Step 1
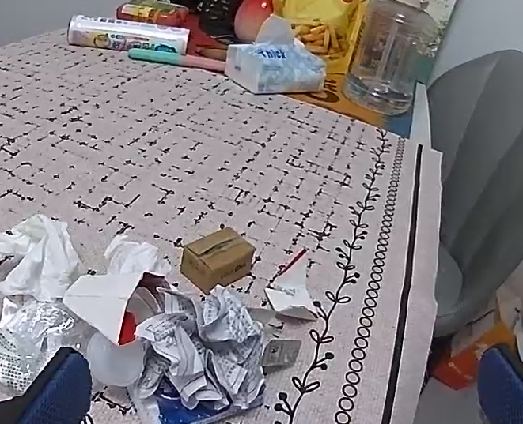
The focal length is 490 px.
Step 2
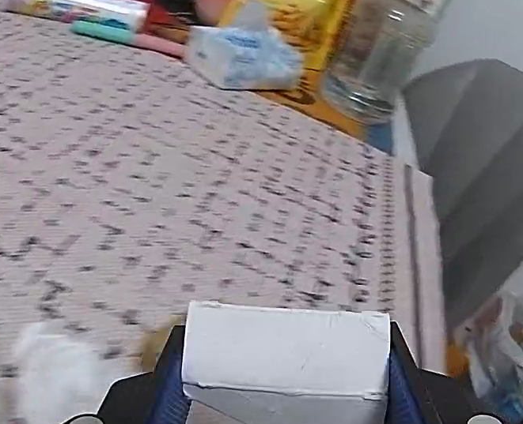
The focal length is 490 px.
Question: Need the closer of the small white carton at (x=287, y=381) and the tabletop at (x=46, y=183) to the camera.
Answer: The small white carton

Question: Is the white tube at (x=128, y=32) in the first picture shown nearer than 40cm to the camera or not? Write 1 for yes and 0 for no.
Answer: 0

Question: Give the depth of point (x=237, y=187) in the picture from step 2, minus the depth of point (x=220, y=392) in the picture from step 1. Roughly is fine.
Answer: 18cm

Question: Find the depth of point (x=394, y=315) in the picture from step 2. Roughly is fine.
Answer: 36cm

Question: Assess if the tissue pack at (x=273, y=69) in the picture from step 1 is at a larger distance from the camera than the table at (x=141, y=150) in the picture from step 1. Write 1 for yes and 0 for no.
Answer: 1

